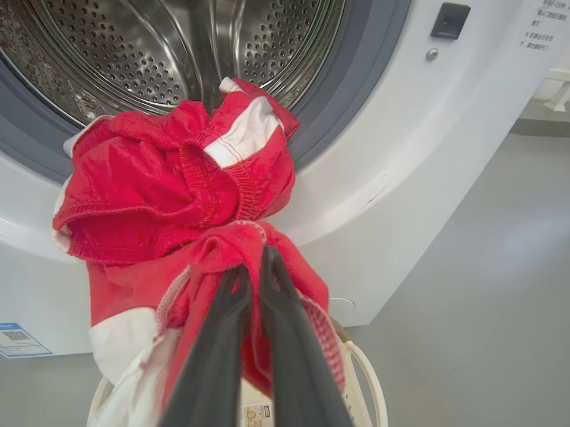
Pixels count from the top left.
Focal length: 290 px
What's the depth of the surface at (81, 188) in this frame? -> approximately 171 millimetres
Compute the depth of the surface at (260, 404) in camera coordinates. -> approximately 398 millimetres
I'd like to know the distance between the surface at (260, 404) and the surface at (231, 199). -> approximately 348 millimetres
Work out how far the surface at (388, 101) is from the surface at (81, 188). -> approximately 230 millimetres
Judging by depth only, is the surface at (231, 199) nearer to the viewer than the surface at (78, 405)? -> yes
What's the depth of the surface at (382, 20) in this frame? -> approximately 183 millimetres
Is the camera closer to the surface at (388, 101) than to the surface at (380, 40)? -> no
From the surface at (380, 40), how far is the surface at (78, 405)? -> approximately 540 millimetres
